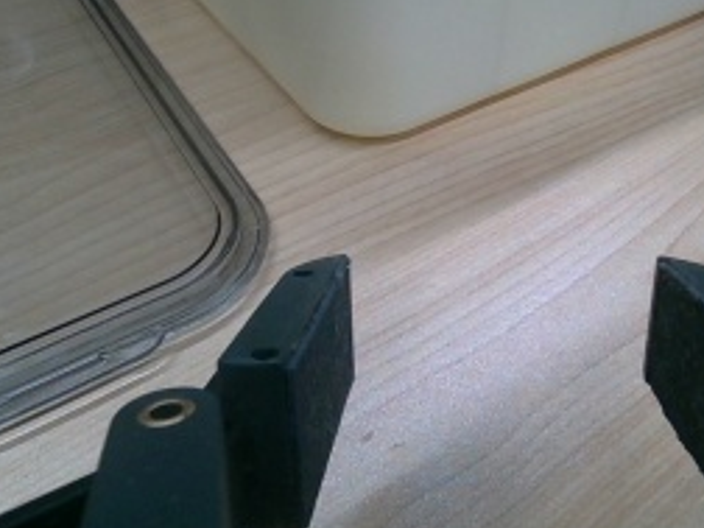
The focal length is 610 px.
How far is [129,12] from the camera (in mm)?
250

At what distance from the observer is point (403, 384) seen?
0.135 m

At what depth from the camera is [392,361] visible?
0.456 ft

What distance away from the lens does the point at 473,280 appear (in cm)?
15.2

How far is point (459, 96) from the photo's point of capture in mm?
188

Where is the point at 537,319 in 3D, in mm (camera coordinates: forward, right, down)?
(143, 46, 14)

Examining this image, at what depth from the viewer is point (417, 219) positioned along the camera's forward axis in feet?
0.552

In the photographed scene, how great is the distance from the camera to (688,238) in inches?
6.16

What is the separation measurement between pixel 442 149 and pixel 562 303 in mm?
66

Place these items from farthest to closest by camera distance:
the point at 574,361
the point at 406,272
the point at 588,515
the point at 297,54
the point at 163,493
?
the point at 297,54
the point at 406,272
the point at 574,361
the point at 588,515
the point at 163,493

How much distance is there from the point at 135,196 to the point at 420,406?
0.102 metres

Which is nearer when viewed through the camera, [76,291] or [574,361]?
[574,361]

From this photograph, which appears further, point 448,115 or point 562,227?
point 448,115

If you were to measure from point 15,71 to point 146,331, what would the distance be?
0.429ft

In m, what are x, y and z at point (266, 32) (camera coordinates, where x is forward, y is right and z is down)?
(0.193, -0.026, -0.072)

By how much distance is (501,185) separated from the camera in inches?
6.90

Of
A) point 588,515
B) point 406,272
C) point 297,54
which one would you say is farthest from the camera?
point 297,54

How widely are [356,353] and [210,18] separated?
16.6 centimetres

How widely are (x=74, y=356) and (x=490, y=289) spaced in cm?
9.7

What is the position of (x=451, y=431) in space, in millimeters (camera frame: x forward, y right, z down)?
(126, 21, 36)

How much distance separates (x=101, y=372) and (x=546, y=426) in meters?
0.097

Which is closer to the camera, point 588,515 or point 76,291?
point 588,515

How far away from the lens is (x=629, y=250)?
0.155 m
